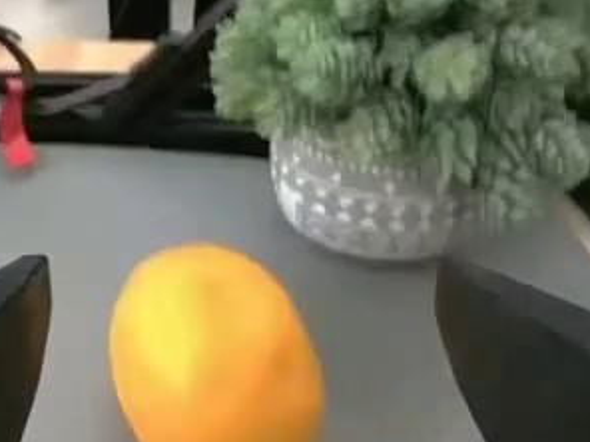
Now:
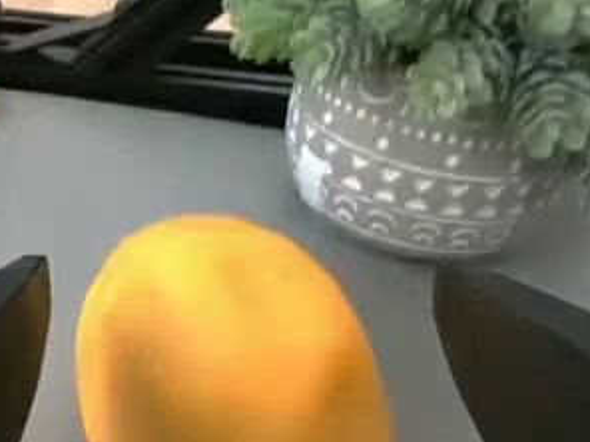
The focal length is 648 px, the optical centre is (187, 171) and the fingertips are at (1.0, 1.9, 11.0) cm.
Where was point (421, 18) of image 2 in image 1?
[343, 92]
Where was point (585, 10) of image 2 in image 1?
[453, 83]
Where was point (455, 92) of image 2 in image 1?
[369, 145]
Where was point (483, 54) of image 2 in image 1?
[391, 114]
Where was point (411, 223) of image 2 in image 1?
[367, 236]
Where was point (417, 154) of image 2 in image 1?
[363, 184]
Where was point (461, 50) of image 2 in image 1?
[373, 113]
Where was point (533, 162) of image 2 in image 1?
[449, 186]
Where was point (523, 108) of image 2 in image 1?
[427, 150]
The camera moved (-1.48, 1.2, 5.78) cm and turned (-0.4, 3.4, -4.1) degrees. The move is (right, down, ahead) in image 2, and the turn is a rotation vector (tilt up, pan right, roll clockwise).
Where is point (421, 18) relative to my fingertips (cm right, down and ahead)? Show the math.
Match in image 1: (343, 92)
Lens distortion: small
With the camera's turn undone = (343, 92) rotated by (0.4, -3.4, 4.1) degrees = (308, 98)
Shift in x = 308 - 421 = -113 px
Pixels from centre = 308 - 187 = 121 px
Depth = (focal length * move right - pixels from centre * move ahead) / shift = (648 * (-1.48) - 121 * 5.78) / (-113) = (-959.04 - 699.38) / (-113) = -1658.42 / (-113) = 14.7 cm
Right of the camera = (x - centre x) * depth / focal length = (421 - 187) * 14.7 / 648 = 5.3 cm
Down from the camera = (y - centre y) * depth / focal length = (18 - 171) * 14.7 / 648 = -3.5 cm
Offset = (right, down, depth) - fingertips = (5.3, -3.5, 14.7) - (1.0, 1.9, 11.0) = (4.3, -5.4, 3.7) cm
Between the fingers? no
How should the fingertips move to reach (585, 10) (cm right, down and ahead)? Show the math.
Match in image 1: (453, 83)
Lens distortion: small
With the camera's turn undone = (453, 83) rotated by (0.4, -3.4, 4.1) degrees = (415, 98)
Shift in x = 415 - 585 = -170 px
Pixels from centre = 415 - 187 = 228 px
Depth = (focal length * move right - pixels from centre * move ahead) / shift = (648 * (-1.48) - 228 * 5.78) / (-170) = (-959.04 - 1317.84) / (-170) = -2276.88 / (-170) = 13.4 cm
Right of the camera = (x - centre x) * depth / focal length = (585 - 187) * 13.4 / 648 = 8.2 cm
Down from the camera = (y - centre y) * depth / focal length = (10 - 171) * 13.4 / 648 = -3.3 cm
Offset = (right, down, depth) - fingertips = (8.2, -3.3, 13.4) - (1.0, 1.9, 11.0) = (7.2, -5.2, 2.4) cm
Between the fingers? no
